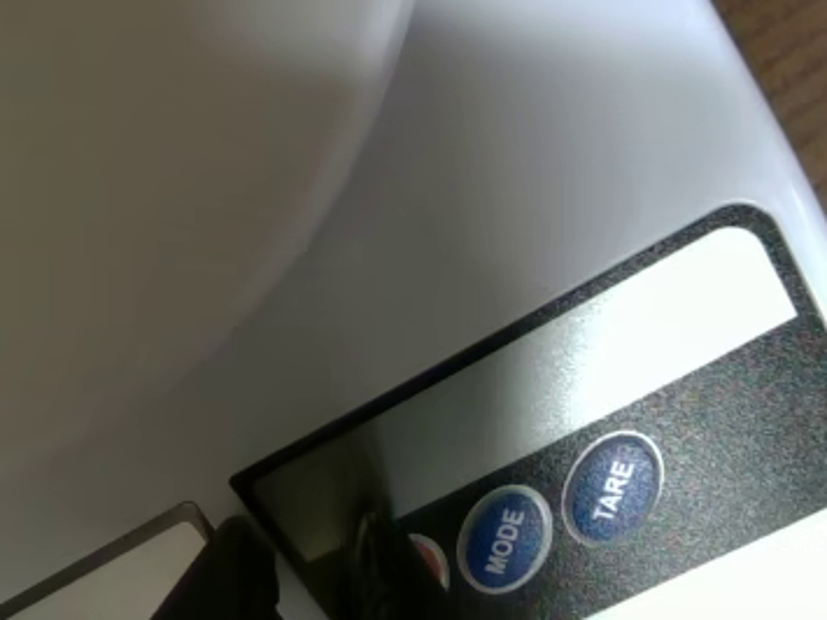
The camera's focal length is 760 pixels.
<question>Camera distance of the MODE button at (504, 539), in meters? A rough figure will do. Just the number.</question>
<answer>0.09</answer>
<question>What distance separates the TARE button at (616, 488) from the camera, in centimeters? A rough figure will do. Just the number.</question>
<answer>9</answer>
